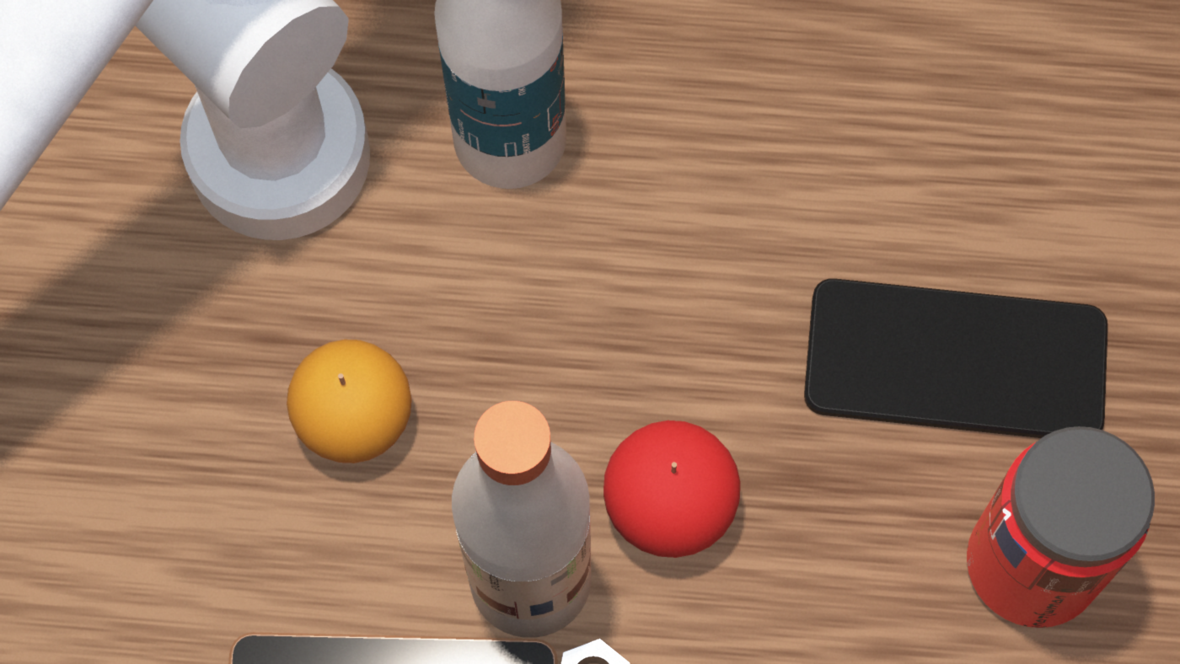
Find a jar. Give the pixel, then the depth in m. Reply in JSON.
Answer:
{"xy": [1060, 527], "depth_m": 0.964}

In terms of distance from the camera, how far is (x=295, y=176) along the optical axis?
3.695 feet

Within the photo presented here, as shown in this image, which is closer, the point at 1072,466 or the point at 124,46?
the point at 1072,466

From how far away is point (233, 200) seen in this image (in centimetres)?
112.2

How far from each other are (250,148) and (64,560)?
224mm

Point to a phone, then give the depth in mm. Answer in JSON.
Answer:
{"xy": [955, 359], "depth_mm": 1118}

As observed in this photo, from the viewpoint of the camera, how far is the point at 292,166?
1117 millimetres

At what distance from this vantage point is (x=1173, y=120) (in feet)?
3.848

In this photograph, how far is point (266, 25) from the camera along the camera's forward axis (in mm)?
974

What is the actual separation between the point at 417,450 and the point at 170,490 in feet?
0.409

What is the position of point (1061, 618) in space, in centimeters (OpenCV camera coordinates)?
(22.5, 13.7, 105.7)

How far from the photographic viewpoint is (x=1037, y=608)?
40.90 inches

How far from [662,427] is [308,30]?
252mm

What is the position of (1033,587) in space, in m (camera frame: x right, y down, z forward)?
(0.203, 0.117, 1.011)

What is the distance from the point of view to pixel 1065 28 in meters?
1.192

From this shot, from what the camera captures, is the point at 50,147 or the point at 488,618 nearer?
the point at 488,618

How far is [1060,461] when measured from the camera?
97.5 cm

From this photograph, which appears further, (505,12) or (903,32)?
(903,32)

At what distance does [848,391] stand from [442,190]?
0.237 m
